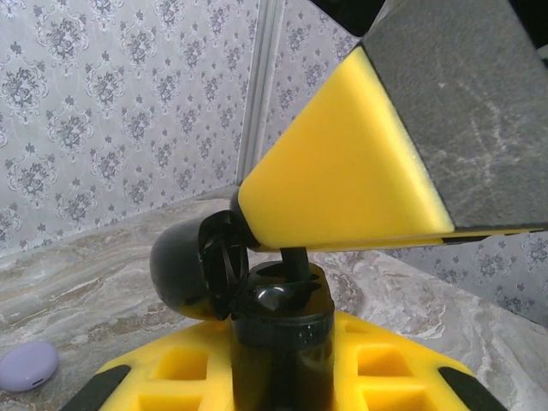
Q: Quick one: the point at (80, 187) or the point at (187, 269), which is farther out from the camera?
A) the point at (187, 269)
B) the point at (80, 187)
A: B)
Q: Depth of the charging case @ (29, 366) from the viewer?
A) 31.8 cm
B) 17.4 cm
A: A)
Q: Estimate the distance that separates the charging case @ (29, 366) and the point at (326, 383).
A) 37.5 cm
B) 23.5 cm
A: A)
